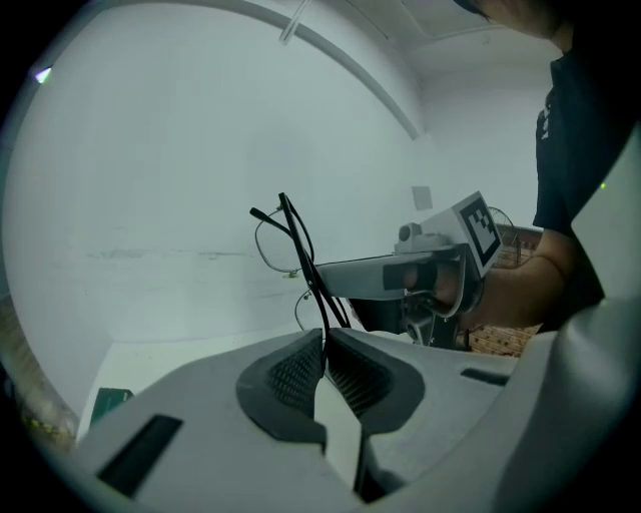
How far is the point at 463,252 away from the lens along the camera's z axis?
95 mm

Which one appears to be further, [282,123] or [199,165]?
[282,123]

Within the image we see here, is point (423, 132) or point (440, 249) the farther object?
point (423, 132)

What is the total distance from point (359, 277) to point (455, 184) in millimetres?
1481

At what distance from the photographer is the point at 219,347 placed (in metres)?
0.413

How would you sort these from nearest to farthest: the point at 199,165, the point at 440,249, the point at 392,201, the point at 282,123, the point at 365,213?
1. the point at 440,249
2. the point at 199,165
3. the point at 282,123
4. the point at 365,213
5. the point at 392,201

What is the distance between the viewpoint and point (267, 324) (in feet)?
1.742

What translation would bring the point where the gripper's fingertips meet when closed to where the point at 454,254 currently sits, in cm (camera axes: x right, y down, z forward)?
(9.8, -5.3, -1.1)

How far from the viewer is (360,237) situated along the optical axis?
77.7cm

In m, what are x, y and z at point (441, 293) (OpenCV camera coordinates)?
(0.107, 0.035, 0.113)

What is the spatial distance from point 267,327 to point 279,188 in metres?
0.510

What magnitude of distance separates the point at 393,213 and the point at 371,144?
46.5cm

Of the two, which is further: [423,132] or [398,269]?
[423,132]

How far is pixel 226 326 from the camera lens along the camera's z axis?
43.6 centimetres

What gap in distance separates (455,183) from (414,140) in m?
0.543

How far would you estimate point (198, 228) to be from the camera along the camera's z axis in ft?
1.151

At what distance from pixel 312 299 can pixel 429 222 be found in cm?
57.8

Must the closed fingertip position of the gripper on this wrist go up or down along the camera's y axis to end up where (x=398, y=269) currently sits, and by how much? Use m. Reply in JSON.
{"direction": "up", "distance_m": 0.042}

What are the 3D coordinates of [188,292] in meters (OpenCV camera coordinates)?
(-0.392, 0.112, 0.353)

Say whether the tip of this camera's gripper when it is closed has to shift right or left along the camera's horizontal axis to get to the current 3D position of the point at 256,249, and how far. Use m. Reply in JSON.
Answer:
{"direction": "left", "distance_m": 0.220}

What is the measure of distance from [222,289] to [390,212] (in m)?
0.994

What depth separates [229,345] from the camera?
43.9 centimetres

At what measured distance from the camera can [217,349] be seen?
40.8cm

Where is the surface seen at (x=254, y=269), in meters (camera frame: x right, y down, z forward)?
(-0.222, 0.049, 0.473)

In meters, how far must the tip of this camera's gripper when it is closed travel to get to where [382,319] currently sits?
0.076

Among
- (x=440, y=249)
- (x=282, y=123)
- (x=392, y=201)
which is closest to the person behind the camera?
(x=440, y=249)

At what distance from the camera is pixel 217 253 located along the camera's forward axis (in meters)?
0.395
